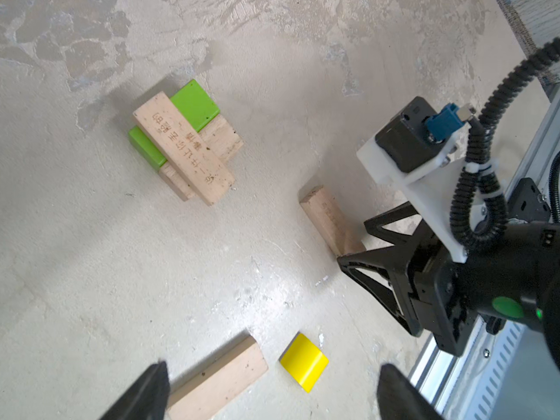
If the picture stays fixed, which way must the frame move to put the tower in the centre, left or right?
Left.
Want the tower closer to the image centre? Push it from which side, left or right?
Left.
